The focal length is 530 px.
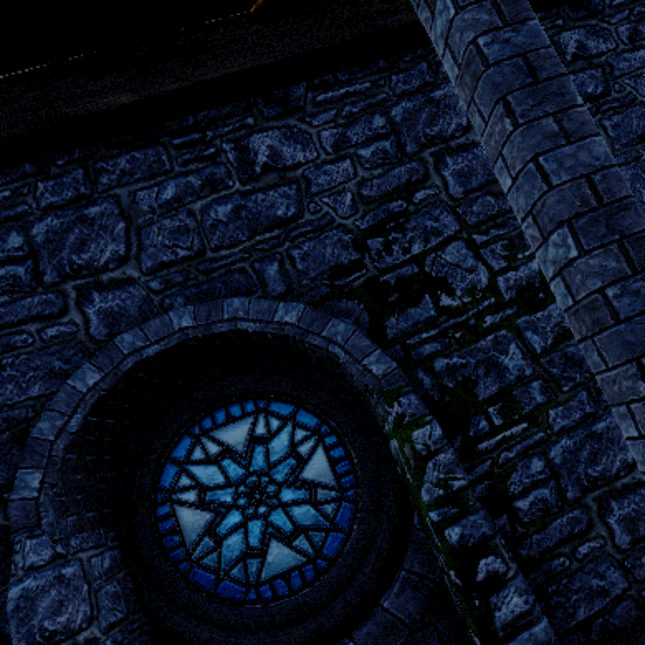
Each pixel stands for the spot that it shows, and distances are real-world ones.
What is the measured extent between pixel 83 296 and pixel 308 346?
6.59 ft

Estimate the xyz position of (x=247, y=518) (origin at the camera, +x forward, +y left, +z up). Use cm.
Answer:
(553, 73, -202)

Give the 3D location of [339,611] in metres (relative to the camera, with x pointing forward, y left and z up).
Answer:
(5.12, -0.19, -2.84)

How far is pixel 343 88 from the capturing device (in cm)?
549

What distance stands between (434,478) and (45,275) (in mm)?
3823

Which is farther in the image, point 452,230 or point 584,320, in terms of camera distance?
point 452,230

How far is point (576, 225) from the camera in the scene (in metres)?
2.02

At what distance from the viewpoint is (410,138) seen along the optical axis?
209 inches

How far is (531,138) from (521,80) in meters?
0.27

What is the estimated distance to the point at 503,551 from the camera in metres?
4.02

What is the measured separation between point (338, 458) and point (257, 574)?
1.38m

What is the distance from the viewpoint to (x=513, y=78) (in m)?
2.20

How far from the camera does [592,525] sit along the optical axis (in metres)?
4.24

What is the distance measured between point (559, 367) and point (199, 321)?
3267 mm

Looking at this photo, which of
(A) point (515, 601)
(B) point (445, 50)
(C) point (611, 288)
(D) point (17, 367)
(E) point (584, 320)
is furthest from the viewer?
(D) point (17, 367)

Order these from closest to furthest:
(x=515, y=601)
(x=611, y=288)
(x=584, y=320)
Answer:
(x=611, y=288) → (x=584, y=320) → (x=515, y=601)

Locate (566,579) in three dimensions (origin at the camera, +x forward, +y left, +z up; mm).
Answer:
(4140, -2070, -2179)

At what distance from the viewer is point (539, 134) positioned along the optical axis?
2.12 metres

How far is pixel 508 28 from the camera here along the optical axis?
7.43 feet

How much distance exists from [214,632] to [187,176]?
436 cm

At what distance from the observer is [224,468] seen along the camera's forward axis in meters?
5.68

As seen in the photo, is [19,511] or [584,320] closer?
[584,320]

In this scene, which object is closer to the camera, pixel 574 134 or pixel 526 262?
pixel 574 134
